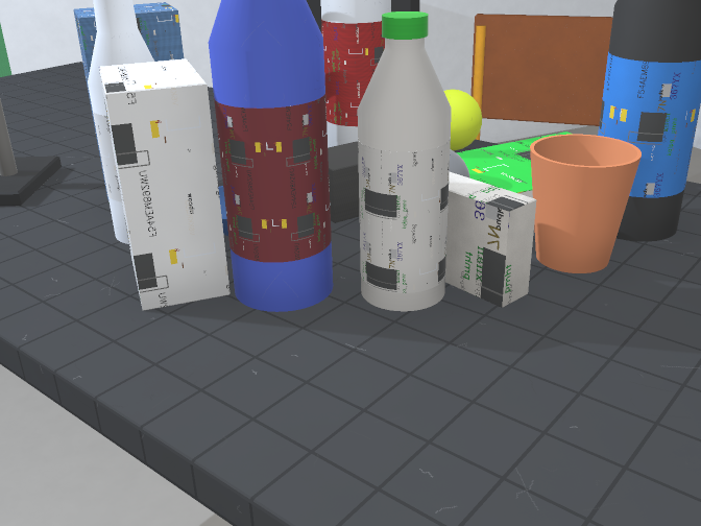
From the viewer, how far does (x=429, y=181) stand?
49.9 centimetres

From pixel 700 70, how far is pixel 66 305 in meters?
0.517

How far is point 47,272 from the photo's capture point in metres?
0.609

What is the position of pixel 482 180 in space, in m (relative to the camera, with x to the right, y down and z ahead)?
(0.122, -0.076, 0.687)

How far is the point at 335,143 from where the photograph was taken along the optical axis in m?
0.845

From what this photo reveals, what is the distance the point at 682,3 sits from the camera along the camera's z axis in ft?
1.808

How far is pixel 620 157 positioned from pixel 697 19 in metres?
0.113

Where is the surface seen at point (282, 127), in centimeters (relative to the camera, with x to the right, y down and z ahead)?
(-4.4, -8.8, 48.3)

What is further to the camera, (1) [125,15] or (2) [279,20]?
(1) [125,15]

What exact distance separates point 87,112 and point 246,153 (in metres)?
0.667

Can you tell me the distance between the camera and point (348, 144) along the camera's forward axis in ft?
2.389

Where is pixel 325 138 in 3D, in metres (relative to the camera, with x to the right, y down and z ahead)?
(-0.017, -0.086, 0.517)

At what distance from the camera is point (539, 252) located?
600 mm

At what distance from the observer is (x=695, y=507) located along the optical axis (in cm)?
36.3

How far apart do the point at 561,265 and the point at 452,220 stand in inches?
4.07

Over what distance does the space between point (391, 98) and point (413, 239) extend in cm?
9.8

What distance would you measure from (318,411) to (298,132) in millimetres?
181

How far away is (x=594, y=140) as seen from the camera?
0.601 metres

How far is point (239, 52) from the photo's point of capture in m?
0.463
